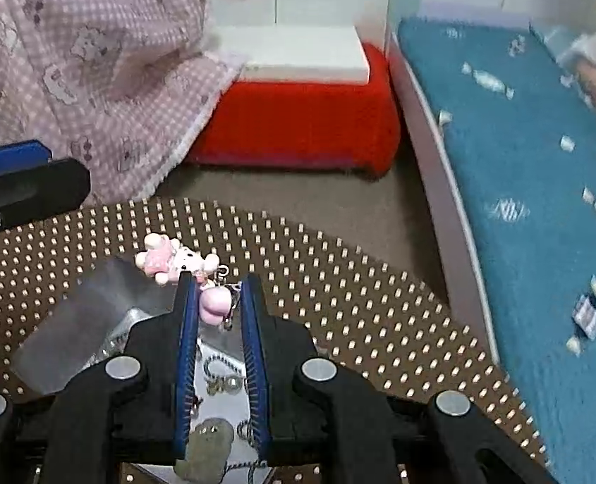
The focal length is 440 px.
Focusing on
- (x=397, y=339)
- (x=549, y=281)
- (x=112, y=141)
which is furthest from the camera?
(x=112, y=141)

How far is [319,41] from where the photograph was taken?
48.46 inches

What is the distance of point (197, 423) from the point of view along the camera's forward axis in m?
0.24

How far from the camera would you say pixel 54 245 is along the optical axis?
318 millimetres

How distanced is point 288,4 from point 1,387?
135.3 cm

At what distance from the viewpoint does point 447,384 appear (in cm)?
26.6

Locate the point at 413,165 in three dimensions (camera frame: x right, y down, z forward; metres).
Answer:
(0.403, -0.251, 1.450)

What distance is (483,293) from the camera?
0.68 metres

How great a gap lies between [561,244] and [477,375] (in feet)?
1.90

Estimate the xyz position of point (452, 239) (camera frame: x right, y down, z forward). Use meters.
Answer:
(0.307, 0.003, 0.828)

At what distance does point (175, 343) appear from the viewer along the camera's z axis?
0.287 ft

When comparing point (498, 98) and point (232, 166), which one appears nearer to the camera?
point (498, 98)

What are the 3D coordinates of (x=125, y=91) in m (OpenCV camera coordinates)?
(-0.419, -0.367, 0.966)

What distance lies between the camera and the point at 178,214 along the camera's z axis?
34.8cm

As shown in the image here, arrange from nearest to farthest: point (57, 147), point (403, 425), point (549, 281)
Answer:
1. point (403, 425)
2. point (549, 281)
3. point (57, 147)

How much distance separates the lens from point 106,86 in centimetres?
86.2

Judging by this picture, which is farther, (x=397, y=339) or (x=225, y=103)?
(x=225, y=103)

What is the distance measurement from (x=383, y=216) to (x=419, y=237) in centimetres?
12.9

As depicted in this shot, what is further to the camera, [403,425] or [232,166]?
[232,166]

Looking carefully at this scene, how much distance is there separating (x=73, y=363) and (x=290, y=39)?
1.22 meters

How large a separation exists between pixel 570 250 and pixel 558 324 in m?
0.17

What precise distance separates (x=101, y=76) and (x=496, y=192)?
85.7cm

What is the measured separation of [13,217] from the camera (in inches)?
4.00
